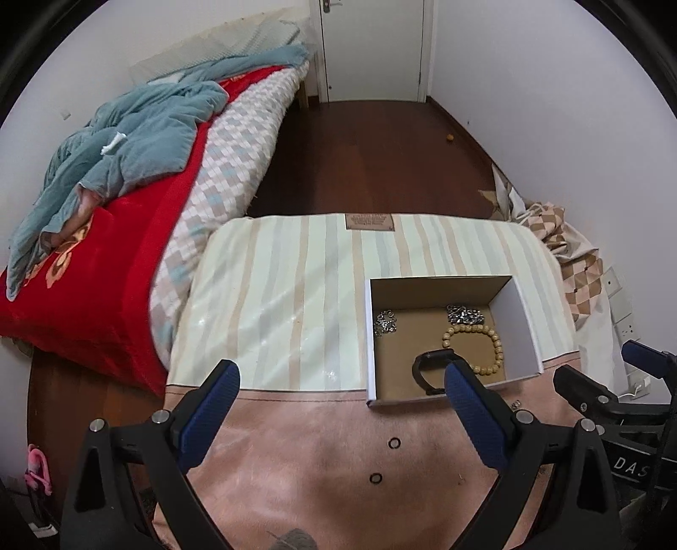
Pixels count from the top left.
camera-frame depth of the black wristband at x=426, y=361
Approx. 25.4 centimeters.
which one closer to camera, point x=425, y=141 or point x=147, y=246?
Point x=147, y=246.
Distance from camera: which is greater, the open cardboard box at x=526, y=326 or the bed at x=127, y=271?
The bed.
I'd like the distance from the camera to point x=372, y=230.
Approx. 38.3 centimeters.
